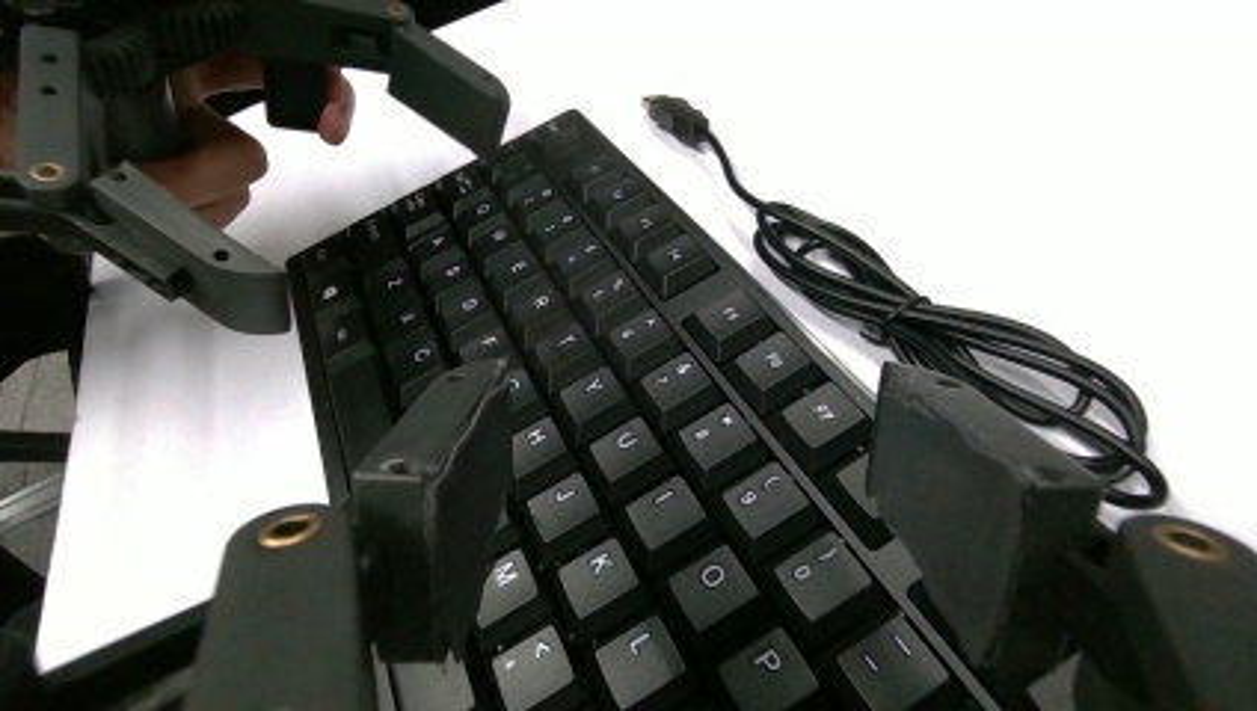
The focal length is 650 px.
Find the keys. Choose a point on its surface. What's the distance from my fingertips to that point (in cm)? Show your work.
Where the fingertips would meet: pixel (679, 393), depth ≈ 11.2 cm
Keys: pixel (597, 392), depth ≈ 16.3 cm
Forward = object depth − fingertip depth = 16.3 − 11.2 = 5.1 cm
Right of the fingertips ≈ -1.7 cm
Down from the fingertips ≈ 0.3 cm
Straight-line distance = √(forward² + right² + down²) = √(5.1² + (-1.7)² + 0.3²) = 5.4 cm
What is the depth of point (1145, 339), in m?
0.16
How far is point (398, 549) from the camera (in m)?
0.06
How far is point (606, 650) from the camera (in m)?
0.12
